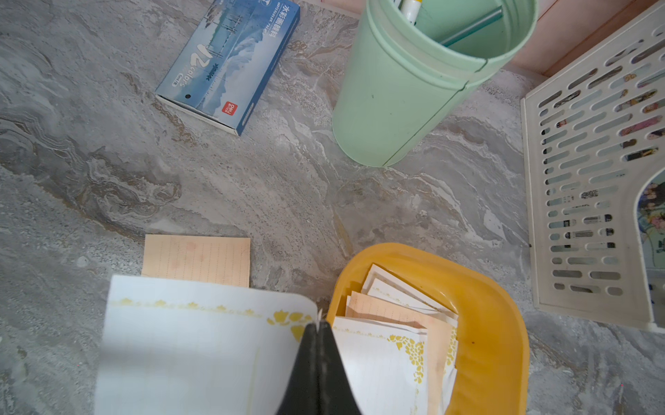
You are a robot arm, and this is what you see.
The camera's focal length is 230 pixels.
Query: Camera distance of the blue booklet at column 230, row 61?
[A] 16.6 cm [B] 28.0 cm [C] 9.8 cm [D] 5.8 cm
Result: B
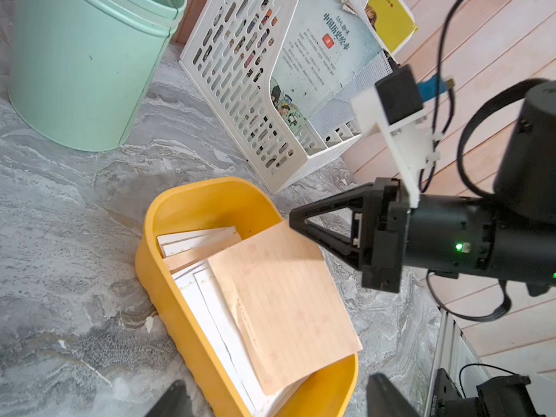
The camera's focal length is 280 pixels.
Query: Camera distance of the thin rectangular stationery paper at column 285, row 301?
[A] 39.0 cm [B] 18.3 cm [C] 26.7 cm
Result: C
